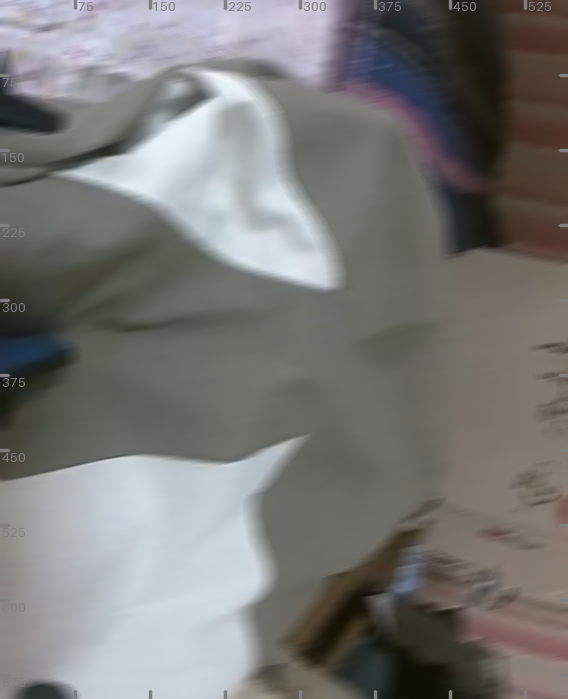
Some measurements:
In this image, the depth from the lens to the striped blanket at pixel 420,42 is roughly 1.04 m.
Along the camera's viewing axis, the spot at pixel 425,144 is 1.24 m out.
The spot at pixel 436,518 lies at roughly 2.51 m from the camera.
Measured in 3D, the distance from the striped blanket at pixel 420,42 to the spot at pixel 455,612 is 1.89 m.
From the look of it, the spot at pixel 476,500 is 2.42 m from the camera.
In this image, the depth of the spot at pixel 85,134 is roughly 0.10 m.
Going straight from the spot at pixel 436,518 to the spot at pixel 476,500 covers 0.21 m.
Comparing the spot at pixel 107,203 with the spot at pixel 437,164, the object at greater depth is the spot at pixel 437,164.
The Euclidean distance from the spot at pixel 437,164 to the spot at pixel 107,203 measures 1.46 m.
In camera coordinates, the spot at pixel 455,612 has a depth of 1.84 m.
